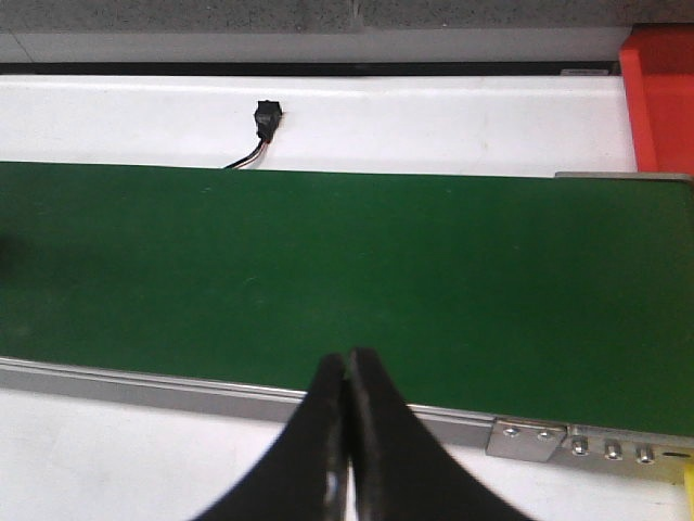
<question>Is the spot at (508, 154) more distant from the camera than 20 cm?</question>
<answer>Yep</answer>
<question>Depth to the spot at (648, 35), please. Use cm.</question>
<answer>Approximately 42.4 cm.</answer>
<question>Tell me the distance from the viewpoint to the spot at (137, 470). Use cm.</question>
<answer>Roughly 33.7 cm from the viewpoint.</answer>
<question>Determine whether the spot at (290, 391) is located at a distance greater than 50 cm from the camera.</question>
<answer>Nope</answer>
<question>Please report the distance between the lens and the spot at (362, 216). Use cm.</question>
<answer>The camera is 33.3 cm from the spot at (362, 216).</answer>
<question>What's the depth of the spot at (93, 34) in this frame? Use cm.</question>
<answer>52.3 cm from the camera.</answer>
